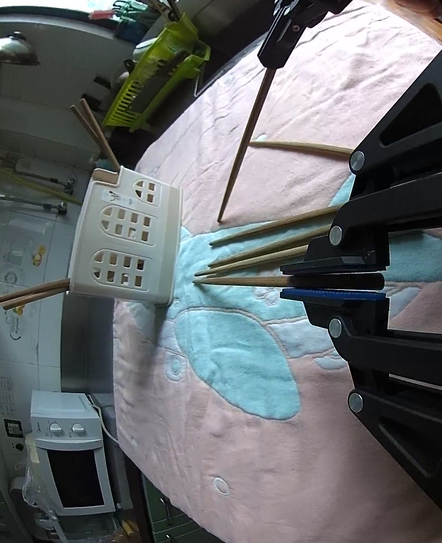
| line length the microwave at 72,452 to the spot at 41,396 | 27.6 centimeters. |
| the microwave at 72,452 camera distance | 49.1 centimeters. |
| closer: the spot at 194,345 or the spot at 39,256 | The spot at 194,345. |
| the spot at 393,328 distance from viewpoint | 12.5 centimeters. |
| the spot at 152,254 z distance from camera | 32.4 centimeters. |
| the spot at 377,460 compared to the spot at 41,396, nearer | The spot at 377,460. |
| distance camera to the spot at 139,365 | 39.2 centimeters. |
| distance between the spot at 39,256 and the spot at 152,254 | 91.1 centimeters. |
